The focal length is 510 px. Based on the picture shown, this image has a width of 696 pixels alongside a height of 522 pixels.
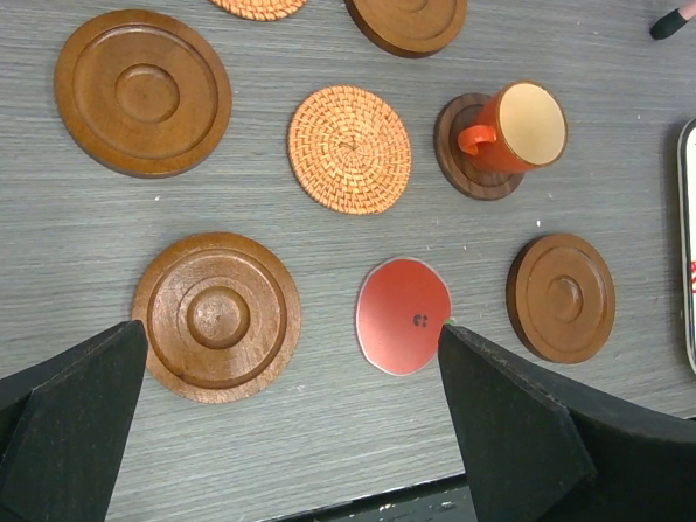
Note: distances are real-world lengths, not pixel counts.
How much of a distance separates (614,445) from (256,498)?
0.302 meters

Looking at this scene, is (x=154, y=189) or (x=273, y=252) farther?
(x=273, y=252)

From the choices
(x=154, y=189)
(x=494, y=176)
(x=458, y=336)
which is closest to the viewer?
(x=458, y=336)

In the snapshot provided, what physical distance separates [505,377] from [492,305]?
1.072 ft

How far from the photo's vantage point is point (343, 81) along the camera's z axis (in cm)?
38.5

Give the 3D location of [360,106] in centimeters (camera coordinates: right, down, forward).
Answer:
(0.8, -11.5, 38.2)

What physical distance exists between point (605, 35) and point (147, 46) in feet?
1.413

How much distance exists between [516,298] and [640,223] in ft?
0.578

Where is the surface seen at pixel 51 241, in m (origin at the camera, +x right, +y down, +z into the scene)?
(-0.179, -0.012, 0.288)

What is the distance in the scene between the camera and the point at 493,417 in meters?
0.110

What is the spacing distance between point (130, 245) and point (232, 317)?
0.260 feet

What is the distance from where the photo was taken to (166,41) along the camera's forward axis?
1.056 ft

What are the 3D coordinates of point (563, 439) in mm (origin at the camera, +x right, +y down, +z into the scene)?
(34, 28, 82)

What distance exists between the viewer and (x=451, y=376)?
0.454ft

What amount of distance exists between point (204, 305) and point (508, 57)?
34.0cm

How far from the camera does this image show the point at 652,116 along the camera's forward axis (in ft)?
1.722

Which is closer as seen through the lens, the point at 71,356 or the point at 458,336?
the point at 71,356

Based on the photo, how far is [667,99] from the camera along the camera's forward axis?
53.8cm

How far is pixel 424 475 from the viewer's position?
377 millimetres

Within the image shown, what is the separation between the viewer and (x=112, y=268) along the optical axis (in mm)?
301

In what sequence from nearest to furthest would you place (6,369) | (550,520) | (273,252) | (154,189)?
(550,520)
(6,369)
(154,189)
(273,252)

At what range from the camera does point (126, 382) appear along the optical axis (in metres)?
0.126

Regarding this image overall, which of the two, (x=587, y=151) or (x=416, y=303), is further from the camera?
(x=587, y=151)
